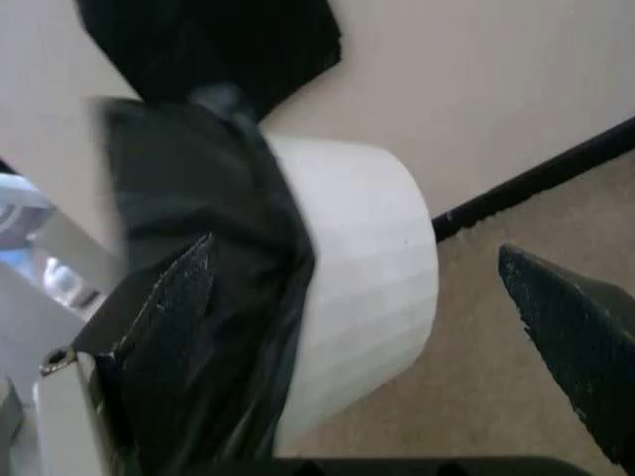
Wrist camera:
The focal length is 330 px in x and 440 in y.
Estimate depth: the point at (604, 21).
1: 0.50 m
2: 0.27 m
1
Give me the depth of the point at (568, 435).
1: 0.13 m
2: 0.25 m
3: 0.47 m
3
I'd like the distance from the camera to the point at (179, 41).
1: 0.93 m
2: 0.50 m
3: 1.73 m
2
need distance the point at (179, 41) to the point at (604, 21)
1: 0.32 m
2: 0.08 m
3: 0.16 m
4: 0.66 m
4
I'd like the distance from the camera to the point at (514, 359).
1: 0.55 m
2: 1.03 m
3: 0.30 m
1
